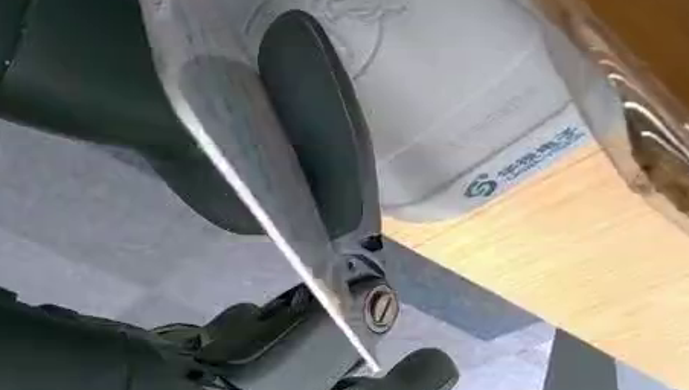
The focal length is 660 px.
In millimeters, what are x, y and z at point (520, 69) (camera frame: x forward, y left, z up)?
(148, -39, 28)

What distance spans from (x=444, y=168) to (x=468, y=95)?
26 mm

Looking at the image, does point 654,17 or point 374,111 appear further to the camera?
point 374,111

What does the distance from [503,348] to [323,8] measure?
217.5cm

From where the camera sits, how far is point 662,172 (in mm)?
65

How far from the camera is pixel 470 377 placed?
94.06 inches

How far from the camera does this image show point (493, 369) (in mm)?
2326

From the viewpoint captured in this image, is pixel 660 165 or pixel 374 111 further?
pixel 374 111

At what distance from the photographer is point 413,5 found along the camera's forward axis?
0.139 meters

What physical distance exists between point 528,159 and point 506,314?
190.6 centimetres

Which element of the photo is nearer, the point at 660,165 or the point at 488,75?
the point at 660,165

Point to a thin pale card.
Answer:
[258, 186]

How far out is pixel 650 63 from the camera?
0.203 feet

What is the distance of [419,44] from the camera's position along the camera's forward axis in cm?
14.5

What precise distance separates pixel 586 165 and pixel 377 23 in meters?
0.103

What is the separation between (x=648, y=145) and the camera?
0.064m

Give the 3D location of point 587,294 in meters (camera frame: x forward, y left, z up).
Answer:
(0.276, -0.102, -0.042)

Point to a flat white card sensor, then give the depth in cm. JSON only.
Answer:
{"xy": [409, 55], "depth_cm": 14.7}

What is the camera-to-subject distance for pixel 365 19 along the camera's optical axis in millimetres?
141
